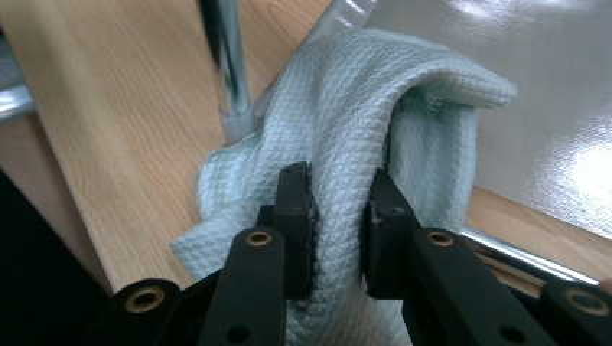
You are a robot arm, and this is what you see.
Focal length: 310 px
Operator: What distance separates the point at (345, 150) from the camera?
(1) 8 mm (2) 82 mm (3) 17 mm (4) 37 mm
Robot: (2) 82 mm
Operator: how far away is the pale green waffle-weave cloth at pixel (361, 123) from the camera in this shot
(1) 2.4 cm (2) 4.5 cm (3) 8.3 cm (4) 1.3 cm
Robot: (3) 8.3 cm
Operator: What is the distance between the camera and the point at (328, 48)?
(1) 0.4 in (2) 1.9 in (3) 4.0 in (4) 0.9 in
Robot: (3) 4.0 in
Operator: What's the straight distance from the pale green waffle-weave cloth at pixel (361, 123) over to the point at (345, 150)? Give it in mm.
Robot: 9 mm.
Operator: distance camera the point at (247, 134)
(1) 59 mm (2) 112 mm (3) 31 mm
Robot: (2) 112 mm
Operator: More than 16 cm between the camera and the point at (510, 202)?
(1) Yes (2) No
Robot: (2) No
